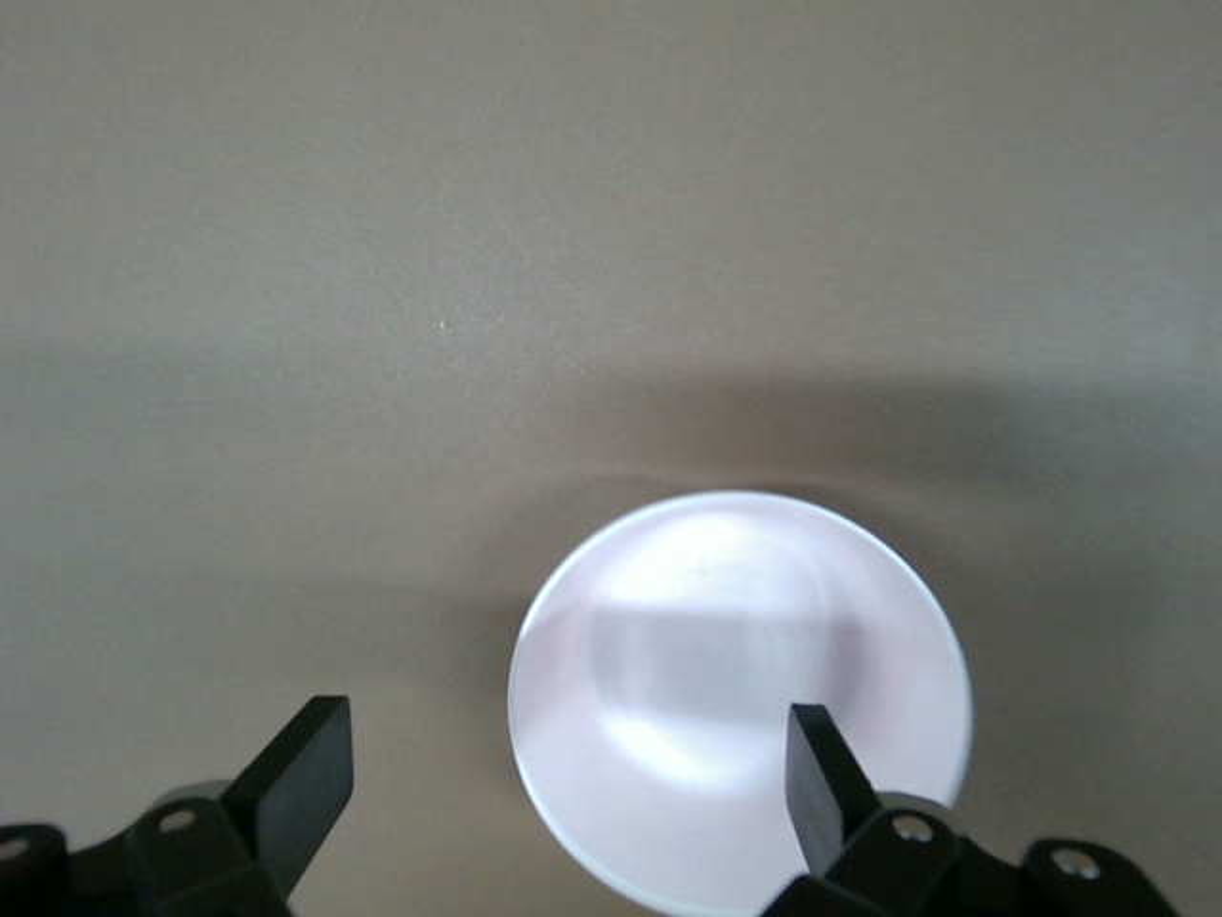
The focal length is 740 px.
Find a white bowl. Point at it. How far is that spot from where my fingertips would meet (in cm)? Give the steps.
Where the fingertips would meet: pixel (570, 746), depth ~ 16.4 cm
White bowl: pixel (715, 610), depth ~ 22.6 cm
Ahead = object depth - fingertip depth = 22.6 - 16.4 = 6.2 cm
Right of the fingertips ~ 4.0 cm
Down from the fingertips ~ -1.9 cm
Straight-line distance = sqrt(ahead**2 + right**2 + down**2) = sqrt(6.2**2 + 4.0**2 + (-1.9)**2) = 7.6 cm
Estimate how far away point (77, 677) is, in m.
0.25
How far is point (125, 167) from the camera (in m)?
0.23
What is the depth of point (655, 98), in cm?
21.5
